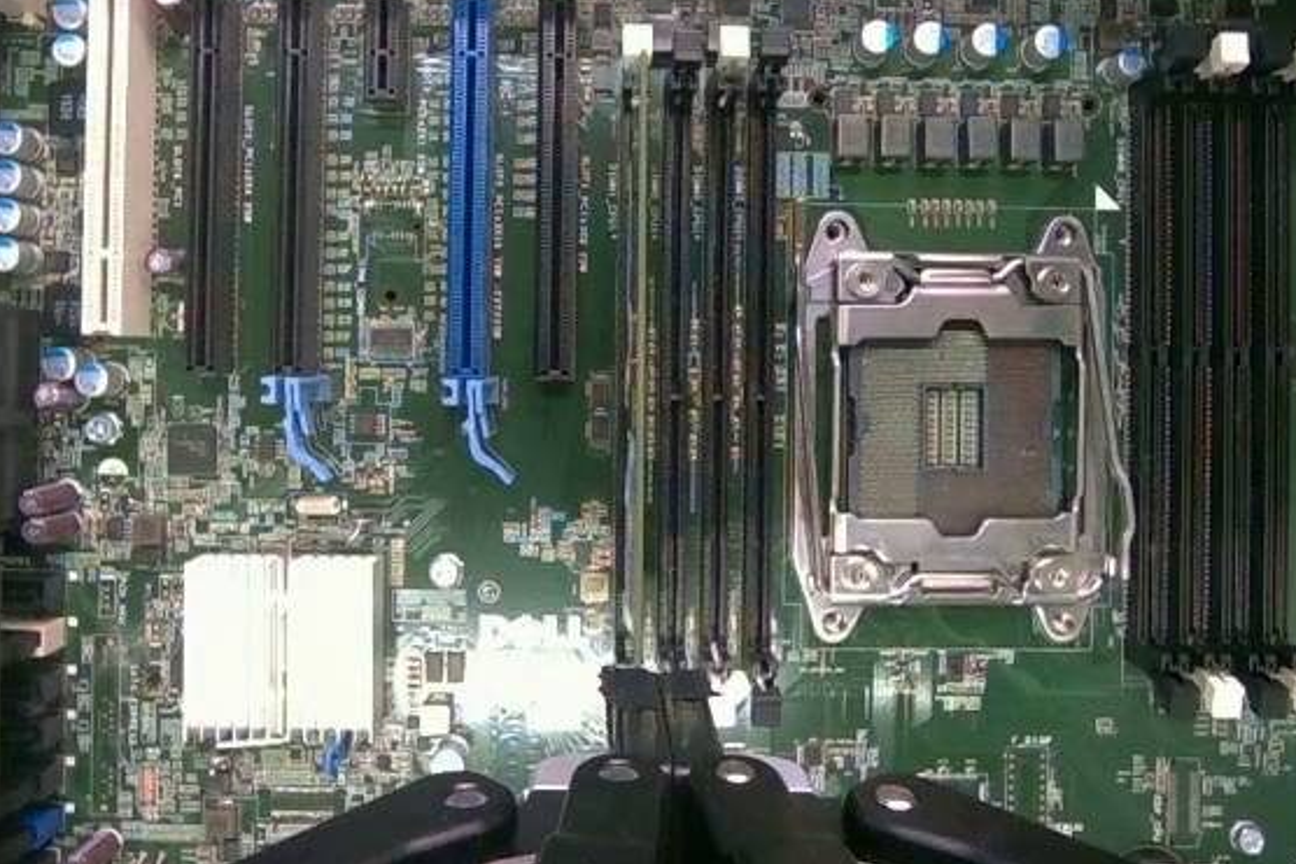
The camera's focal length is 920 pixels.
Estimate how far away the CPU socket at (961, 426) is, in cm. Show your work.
Physical span ~ 8.4 cm
Edge pixels: (961, 255), (961, 604)
Apparent span = 604 - 255 = 349 px
Distance = focal length * physical span / apparent span = 920 * 8.4 / 349 = 22.1 cm
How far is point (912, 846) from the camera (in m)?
0.096
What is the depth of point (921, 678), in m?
0.223
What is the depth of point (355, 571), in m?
0.214
